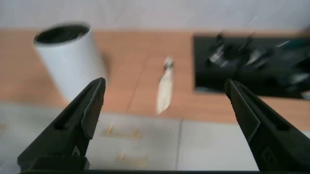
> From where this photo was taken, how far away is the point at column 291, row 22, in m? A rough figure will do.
0.80 metres
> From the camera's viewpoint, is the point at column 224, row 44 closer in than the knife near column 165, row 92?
Nope
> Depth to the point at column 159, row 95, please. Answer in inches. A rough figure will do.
19 inches
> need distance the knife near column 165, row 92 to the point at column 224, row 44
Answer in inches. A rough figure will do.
15 inches
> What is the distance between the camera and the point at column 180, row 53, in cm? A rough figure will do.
67 centimetres
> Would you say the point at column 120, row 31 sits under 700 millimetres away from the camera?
Nope
